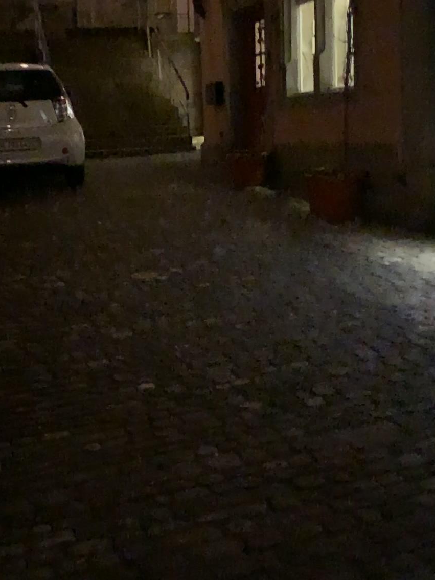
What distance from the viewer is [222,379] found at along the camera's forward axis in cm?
364

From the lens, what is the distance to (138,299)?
4.82 metres

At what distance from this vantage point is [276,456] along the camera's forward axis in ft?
9.60

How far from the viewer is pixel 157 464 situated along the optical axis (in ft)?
9.55

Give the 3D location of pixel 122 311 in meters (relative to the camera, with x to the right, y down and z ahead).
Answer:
(-0.54, 0.12, 4.63)

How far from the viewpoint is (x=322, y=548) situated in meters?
2.36

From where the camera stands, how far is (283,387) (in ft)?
11.6

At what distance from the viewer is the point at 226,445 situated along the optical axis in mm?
3035

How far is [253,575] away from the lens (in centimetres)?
225

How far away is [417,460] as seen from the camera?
284 centimetres
